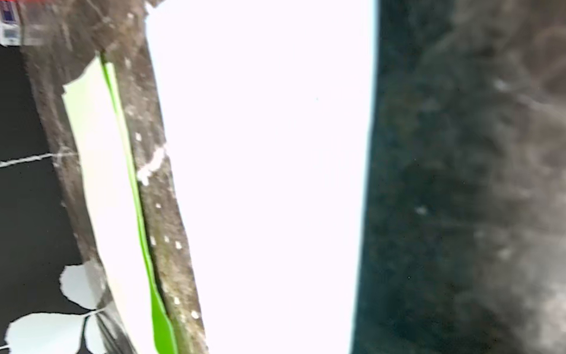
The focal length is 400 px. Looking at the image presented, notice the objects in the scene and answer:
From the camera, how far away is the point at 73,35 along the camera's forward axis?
10.92 inches

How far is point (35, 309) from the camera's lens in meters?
0.572

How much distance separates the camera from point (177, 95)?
0.518ft

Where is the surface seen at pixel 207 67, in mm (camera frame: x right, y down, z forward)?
(-21, -29, 132)

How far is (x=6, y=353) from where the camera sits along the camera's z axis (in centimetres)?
55.5

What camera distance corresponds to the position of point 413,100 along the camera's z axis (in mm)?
69

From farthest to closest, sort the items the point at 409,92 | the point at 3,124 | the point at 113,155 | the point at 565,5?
the point at 3,124
the point at 113,155
the point at 409,92
the point at 565,5

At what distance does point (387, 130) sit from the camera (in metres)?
0.074

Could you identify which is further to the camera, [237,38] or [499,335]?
[237,38]

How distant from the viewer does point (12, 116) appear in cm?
56.5

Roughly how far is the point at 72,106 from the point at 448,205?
1.047 ft

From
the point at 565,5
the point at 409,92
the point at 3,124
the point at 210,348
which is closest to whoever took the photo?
the point at 565,5

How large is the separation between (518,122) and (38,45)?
43.9 centimetres

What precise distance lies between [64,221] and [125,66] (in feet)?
1.518

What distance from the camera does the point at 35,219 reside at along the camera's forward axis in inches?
22.56

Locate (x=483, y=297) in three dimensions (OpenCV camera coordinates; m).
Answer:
(0.034, 0.019, 0.061)

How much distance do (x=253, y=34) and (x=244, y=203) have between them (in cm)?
4.6

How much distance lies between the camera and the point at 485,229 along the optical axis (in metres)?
0.060

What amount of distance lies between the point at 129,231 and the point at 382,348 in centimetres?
21.9

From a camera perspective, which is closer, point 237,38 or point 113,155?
point 237,38

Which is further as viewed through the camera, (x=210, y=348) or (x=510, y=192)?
(x=210, y=348)

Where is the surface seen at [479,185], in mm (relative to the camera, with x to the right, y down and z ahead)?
(31, 1, 60)

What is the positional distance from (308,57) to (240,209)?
0.188 ft
